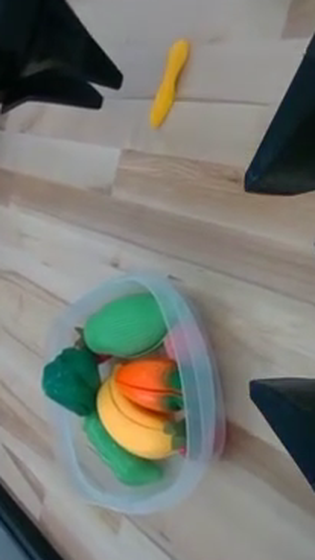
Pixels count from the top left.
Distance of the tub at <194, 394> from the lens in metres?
0.317 meters
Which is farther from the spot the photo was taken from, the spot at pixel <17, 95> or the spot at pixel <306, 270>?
the spot at pixel <17, 95>
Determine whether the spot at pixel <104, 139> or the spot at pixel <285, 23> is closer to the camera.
the spot at pixel <285, 23>
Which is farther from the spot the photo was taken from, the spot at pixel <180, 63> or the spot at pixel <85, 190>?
the spot at pixel <85, 190>
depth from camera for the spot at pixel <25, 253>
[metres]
0.583 meters
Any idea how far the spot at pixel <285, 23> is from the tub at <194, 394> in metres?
0.260 meters
